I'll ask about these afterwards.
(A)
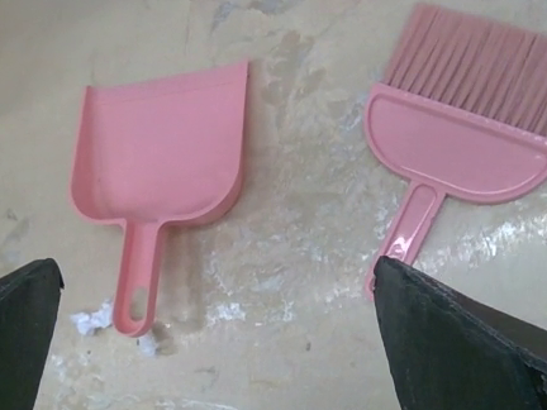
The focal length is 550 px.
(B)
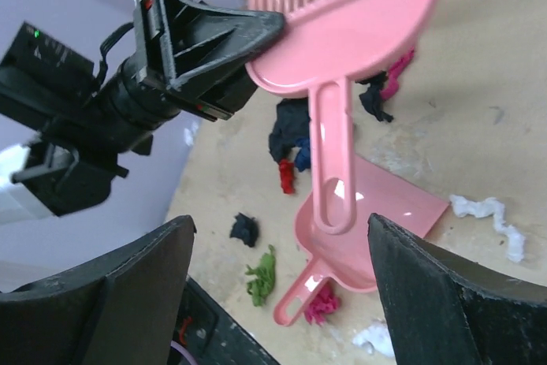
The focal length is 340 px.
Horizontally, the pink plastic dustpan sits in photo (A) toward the left.
